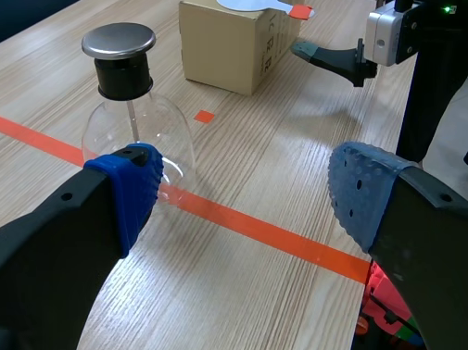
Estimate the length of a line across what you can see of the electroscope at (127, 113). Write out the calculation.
Real size ≈ 7.3 cm
Edges: (90, 113), (181, 113)
Size in the image = 181 - 90 = 91 px
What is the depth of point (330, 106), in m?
0.429
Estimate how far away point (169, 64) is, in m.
0.512
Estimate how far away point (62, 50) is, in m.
0.552
